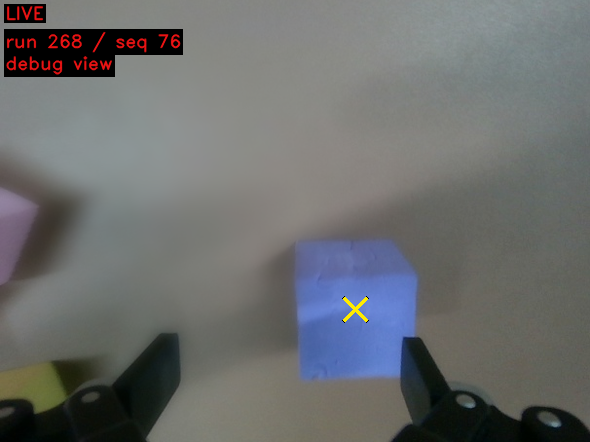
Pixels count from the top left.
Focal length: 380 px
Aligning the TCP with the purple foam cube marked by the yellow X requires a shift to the right.
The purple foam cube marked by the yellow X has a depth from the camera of 19 cm.
